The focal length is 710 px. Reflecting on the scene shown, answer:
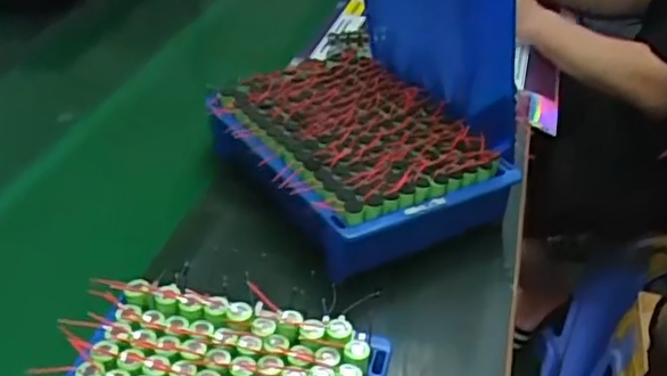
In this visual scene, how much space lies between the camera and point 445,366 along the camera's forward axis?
0.600 m

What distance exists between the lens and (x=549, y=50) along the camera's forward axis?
1101 mm

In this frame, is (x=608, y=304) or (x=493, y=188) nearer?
(x=493, y=188)

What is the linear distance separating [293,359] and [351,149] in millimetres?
267

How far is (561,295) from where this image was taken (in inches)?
54.76

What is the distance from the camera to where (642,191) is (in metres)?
1.130

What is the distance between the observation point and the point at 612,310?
1.315 m

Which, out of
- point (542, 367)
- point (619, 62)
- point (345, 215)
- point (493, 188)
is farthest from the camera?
point (542, 367)

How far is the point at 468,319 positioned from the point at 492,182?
13.6 cm

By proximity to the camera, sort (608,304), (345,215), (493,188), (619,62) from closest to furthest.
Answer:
(345,215), (493,188), (619,62), (608,304)

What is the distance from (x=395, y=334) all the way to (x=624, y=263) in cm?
77.5

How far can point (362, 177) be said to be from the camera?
0.662 meters

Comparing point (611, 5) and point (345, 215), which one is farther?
point (611, 5)

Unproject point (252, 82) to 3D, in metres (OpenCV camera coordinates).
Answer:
(-0.092, -0.119, 0.807)

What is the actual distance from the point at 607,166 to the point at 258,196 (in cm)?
58.6

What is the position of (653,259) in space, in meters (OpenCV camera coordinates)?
(0.556, 0.123, 1.240)

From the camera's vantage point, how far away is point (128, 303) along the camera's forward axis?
1.683ft

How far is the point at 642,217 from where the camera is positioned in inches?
46.10

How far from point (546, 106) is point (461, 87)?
0.287 meters

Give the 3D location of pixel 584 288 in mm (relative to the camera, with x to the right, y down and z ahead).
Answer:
(471, 189, 1341)

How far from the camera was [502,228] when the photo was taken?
71.7 centimetres

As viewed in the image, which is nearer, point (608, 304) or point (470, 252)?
point (470, 252)

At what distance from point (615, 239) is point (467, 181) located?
623mm
